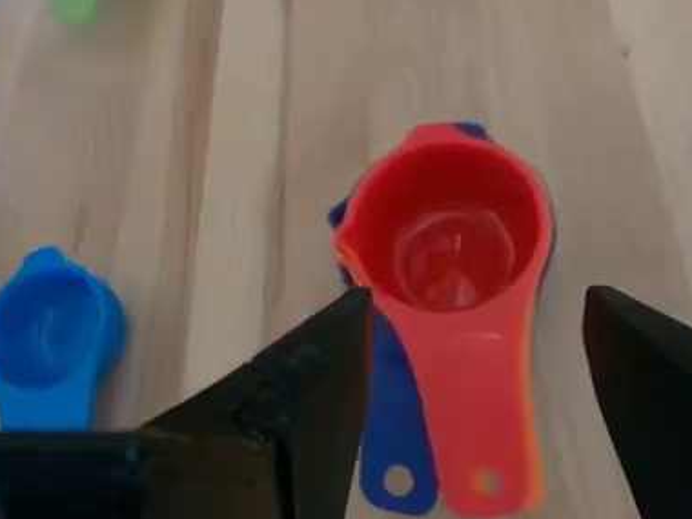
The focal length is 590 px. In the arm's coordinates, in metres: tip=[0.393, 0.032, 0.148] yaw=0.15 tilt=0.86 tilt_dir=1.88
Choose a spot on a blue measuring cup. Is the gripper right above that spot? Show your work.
Blue measuring cup: at (50, 334)
Spot straight below the gripper: (506, 403)
Error right in the picture ≈ -0.215 m
Error up in the picture ≈ 0.043 m
Picture right, in the arm's axes = (cos(yaw), sin(yaw)) = (cos(0.15), sin(0.15)) = (0.989, 0.149)
Picture up, in the arm's axes = (-sin(yaw), cos(yaw)) = (-0.149, 0.989)
Move = error right * picture right + error up * picture up = -0.215 * (0.989, 0.149) + 0.043 * (-0.149, 0.989) = (-0.219, 0.010) m
New position = tip + move = (0.393, 0.032) + (-0.219, 0.010) = (0.174, 0.042) m
Length of the move = sqrt((-0.219)^2 + 0.010^2) = 0.219 m
Lined up (within 0.02 m)? 0.219 >= 0.02, so no
